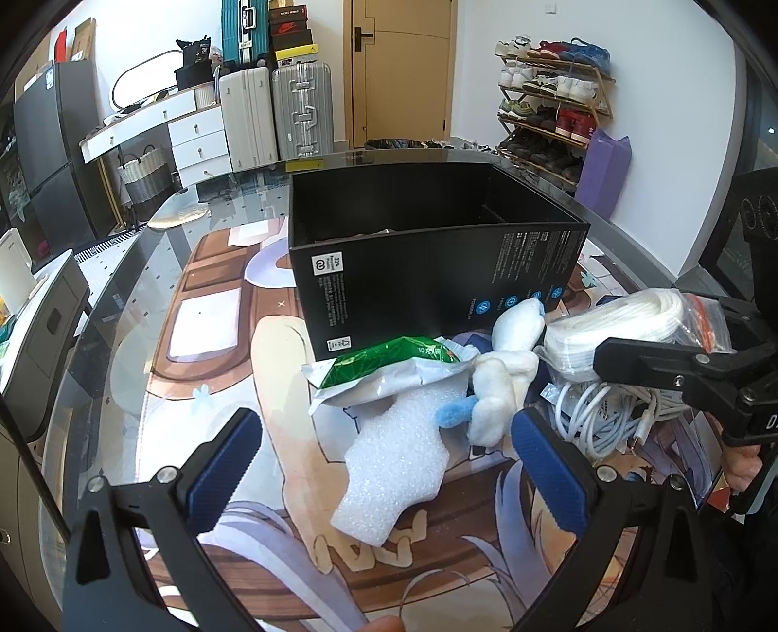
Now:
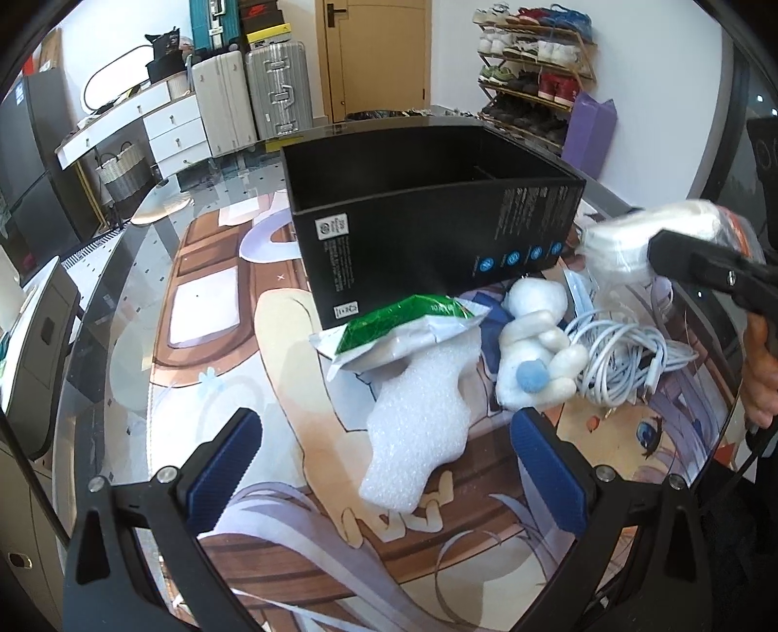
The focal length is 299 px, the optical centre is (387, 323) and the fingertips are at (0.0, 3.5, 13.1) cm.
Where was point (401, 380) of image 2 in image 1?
[383, 419]
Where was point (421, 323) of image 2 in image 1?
[408, 364]
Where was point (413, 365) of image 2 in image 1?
[397, 405]
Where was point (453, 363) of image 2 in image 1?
[437, 406]
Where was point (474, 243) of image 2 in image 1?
[471, 286]
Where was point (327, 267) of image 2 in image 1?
[322, 301]
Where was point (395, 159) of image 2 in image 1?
[404, 194]
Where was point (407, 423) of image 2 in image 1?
[384, 461]
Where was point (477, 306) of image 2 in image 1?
[467, 350]
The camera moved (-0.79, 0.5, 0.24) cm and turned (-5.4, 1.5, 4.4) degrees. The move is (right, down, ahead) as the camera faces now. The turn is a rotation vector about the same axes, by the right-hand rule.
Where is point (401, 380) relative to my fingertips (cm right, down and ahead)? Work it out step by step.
Same point in image 1: (383, 419)
Lens distortion: small
Corrected for the turn = (383, 419) rotated by (5.4, -1.5, -4.4) degrees = (381, 389)
Shift in x = 381 − 401 = -20 px
Pixels from centre = 381 − 387 = -6 px
Depth = (focal length × move right − pixels from centre × move ahead) / shift = (299 × (-0.79) − (-6) × 0.24) / (-20) = (-236.21 − (-1.44)) / (-20) = -234.77 / (-20) = 11.7 cm
Right of the camera = (x − centre x) × depth / focal length = (401 − 387) × 11.7 / 299 = 0.5 cm
Down from the camera = (y − centre y) × depth / focal length = (380 − 323) × 11.7 / 299 = 2.2 cm
From the fingertips = (right, down, depth) − fingertips = (0.5, 2.2, 11.7) − (0.0, 3.5, 13.1) = (0.5, -1.3, -1.4) cm
If I closed now, would that point be between the fingertips? maybe
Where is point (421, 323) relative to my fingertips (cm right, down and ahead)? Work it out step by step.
Same point in image 1: (408, 364)
Lens distortion: small
Corrected for the turn = (408, 364) rotated by (5.4, -1.5, -4.4) degrees = (402, 334)
Shift in x = 402 − 421 = -19 px
Pixels from centre = 402 − 387 = 15 px
Depth = (focal length × move right − pixels from centre × move ahead) / shift = (299 × (-0.79) − 15 × 0.24) / (-19) = (-236.21 − 3.6) / (-19) = -239.81 / (-19) = 12.6 cm
Right of the camera = (x − centre x) × depth / focal length = (421 − 387) × 12.6 / 299 = 1.4 cm
Down from the camera = (y − centre y) × depth / focal length = (323 − 323) × 12.6 / 299 = 0.0 cm
From the fingertips = (right, down, depth) − fingertips = (1.4, 0.0, 12.6) − (0.0, 3.5, 13.1) = (1.4, -3.5, -0.5) cm
If I closed now, would that point be between the fingertips? no
